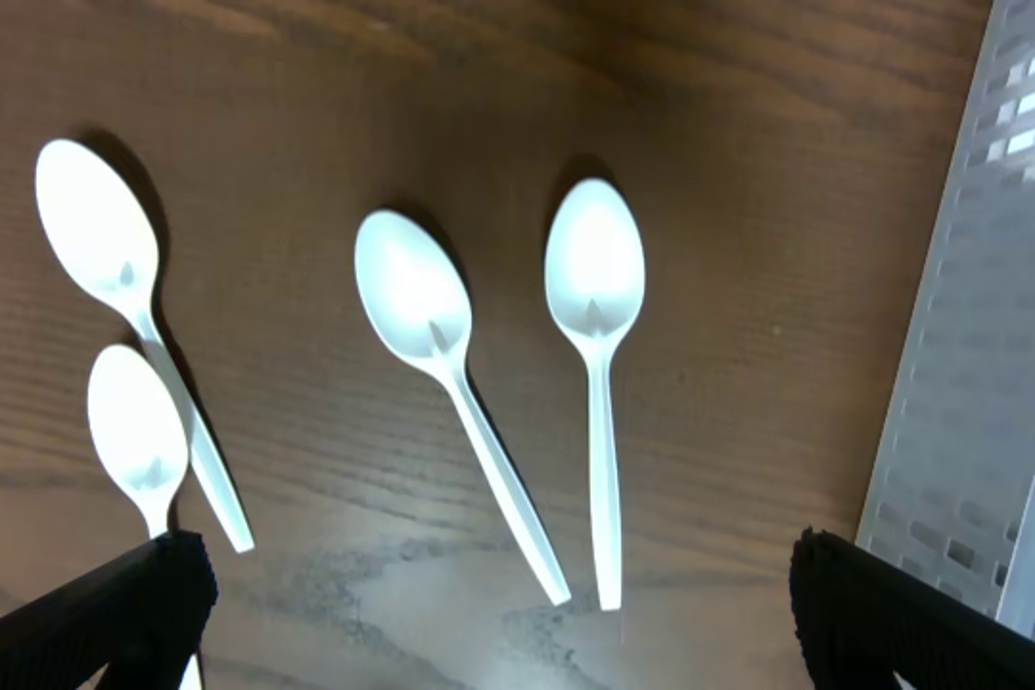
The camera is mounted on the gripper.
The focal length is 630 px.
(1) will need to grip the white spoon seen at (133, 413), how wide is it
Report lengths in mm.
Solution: ~35 mm
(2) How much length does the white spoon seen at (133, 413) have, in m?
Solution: ~0.061 m
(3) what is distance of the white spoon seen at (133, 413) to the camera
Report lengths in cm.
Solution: ~23.6 cm
